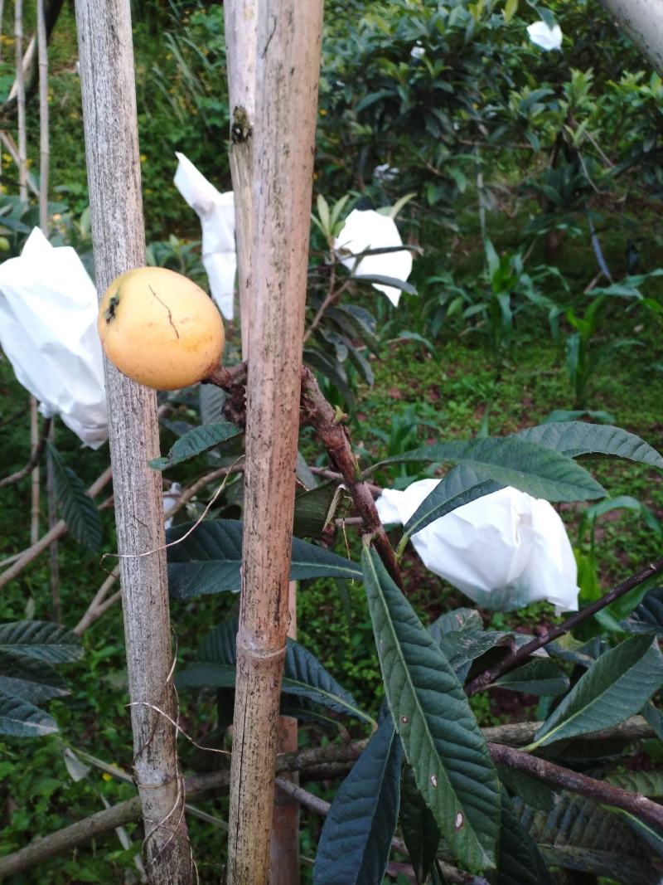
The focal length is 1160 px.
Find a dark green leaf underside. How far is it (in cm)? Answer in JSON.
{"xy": [225, 560], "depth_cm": 74.3}
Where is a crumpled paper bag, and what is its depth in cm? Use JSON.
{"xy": [492, 547], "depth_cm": 88.9}
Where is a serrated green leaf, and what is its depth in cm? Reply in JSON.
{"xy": [433, 724], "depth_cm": 59.7}
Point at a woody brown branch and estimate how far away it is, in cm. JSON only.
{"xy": [331, 444], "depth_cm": 57.4}
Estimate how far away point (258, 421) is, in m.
0.562
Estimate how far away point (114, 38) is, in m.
0.642
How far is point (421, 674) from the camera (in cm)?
60.0
